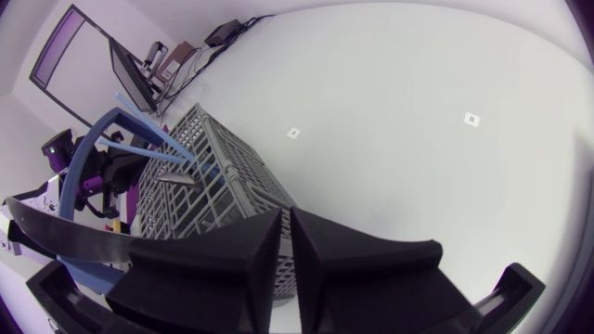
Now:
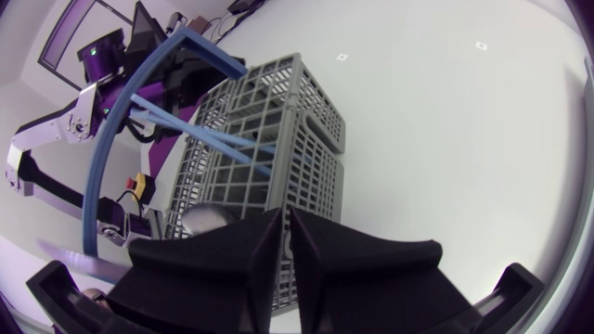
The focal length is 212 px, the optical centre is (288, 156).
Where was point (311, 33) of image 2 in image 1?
[269, 91]
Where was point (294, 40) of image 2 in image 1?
[252, 98]
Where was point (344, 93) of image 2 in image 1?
[288, 187]
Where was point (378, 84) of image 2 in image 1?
[325, 182]
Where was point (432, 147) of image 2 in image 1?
hidden
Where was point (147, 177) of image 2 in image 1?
[122, 224]
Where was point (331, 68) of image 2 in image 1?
[280, 147]
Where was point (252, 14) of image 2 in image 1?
[226, 50]
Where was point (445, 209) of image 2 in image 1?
out of view
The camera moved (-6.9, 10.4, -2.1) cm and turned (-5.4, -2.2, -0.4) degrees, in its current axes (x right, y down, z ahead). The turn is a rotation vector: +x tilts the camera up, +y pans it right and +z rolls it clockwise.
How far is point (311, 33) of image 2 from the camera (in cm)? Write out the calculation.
Same point in image 1: (269, 91)
Lens distortion: too large to triangulate
Depth by eye ≈ 40.1 cm
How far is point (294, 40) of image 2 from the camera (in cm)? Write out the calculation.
Same point in image 1: (252, 98)
Lens distortion: too large to triangulate
Depth by eye ≈ 42.6 cm
